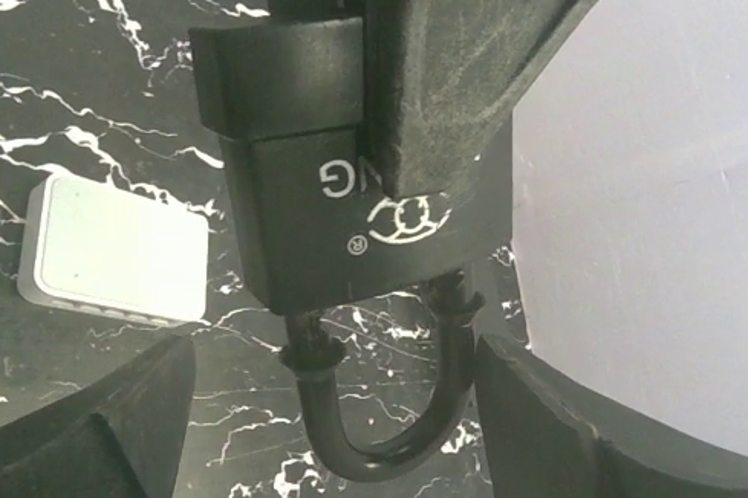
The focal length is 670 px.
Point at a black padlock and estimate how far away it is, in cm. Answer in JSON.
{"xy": [338, 246], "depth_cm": 10.9}
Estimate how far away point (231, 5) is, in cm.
52.3
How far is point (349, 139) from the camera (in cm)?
10.1
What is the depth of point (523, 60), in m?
0.10
